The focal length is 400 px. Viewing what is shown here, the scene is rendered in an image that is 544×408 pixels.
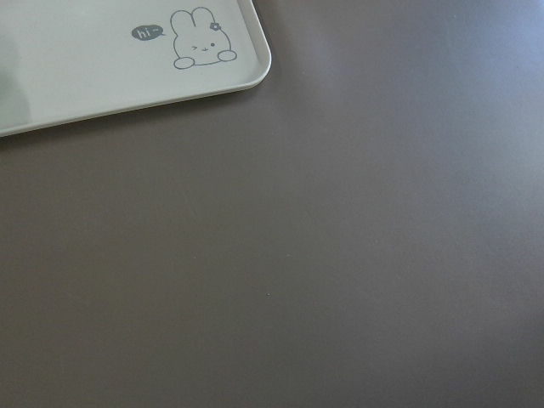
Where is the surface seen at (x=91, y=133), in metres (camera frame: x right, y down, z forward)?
(-0.151, -0.061, 0.329)

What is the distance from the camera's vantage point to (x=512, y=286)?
1.216 feet

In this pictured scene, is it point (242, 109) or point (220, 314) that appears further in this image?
point (242, 109)

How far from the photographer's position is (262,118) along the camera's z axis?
1.196 ft

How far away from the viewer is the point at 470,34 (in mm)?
444

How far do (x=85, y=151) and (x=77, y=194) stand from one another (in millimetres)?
37

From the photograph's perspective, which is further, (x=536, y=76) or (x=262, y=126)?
(x=536, y=76)

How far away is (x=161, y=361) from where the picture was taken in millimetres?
295

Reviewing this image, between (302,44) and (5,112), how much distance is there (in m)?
0.271

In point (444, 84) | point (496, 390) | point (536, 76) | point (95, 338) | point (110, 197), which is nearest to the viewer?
point (95, 338)

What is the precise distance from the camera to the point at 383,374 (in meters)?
0.325

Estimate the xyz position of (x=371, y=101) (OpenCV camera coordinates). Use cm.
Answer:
(9.8, -10.4, 39.3)

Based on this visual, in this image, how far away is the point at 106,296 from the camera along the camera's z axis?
0.299m

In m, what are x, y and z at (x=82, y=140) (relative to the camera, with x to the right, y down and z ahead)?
(-0.157, -0.054, 0.326)

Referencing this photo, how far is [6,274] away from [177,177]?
144 mm

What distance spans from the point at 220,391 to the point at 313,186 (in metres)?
0.184

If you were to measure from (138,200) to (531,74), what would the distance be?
1.468 feet

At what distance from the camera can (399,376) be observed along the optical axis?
32.7 cm

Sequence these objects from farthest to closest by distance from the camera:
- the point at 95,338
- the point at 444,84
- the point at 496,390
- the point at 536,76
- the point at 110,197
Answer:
the point at 536,76 > the point at 444,84 > the point at 496,390 > the point at 110,197 > the point at 95,338

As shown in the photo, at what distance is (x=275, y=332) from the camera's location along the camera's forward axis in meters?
0.317

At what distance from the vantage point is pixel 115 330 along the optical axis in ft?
0.964

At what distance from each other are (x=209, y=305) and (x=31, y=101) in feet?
0.727

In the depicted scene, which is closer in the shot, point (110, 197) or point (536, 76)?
point (110, 197)
